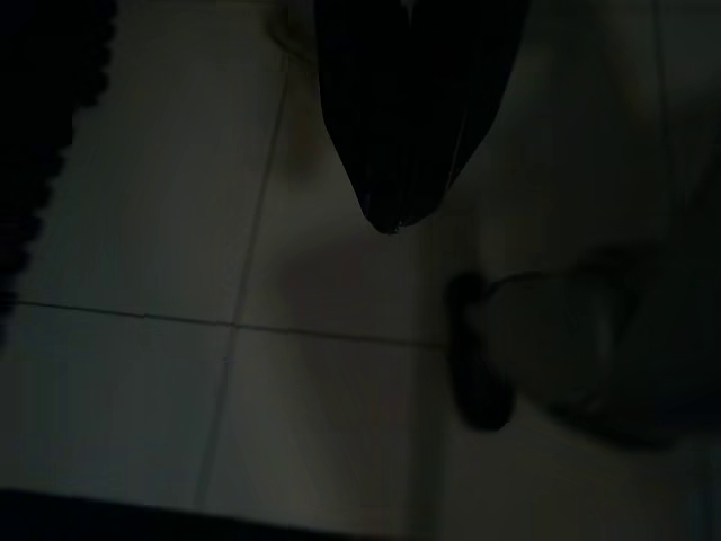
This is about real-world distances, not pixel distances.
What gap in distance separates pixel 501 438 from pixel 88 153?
0.79 m

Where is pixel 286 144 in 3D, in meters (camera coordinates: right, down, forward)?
(-0.116, -0.208, 0.698)

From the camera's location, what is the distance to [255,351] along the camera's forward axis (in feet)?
1.97

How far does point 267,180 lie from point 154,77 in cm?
32.9

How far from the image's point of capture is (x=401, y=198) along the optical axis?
0.08 m

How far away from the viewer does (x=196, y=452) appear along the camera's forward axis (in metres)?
0.57

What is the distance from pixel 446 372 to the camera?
0.57 meters

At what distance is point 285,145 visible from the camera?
2.289ft

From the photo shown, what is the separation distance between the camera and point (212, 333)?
0.61 m

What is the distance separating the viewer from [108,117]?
2.575 feet

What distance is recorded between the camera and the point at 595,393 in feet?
0.72

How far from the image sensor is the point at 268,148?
0.70 m

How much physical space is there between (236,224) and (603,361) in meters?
0.56

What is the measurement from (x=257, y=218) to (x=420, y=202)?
23.83 inches

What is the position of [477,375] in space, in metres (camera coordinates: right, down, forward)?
(0.142, 0.119, 0.549)

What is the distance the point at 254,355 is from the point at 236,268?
0.424ft

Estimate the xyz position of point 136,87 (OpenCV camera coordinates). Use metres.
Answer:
(-0.400, -0.341, 0.795)

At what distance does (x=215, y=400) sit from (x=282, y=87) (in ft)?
1.65
